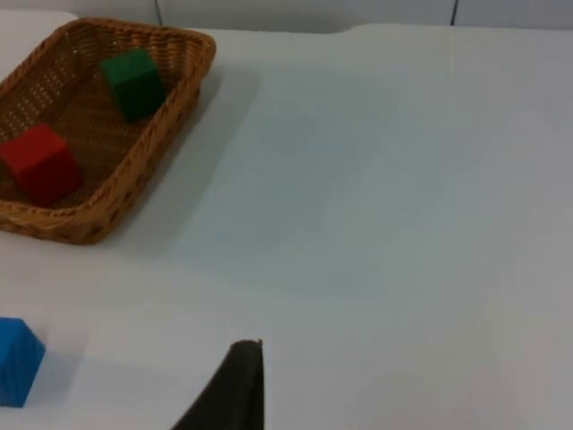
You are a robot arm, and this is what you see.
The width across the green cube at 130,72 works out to 2 inches.
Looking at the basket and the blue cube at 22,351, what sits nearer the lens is the blue cube.
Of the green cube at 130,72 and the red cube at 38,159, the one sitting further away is the green cube.
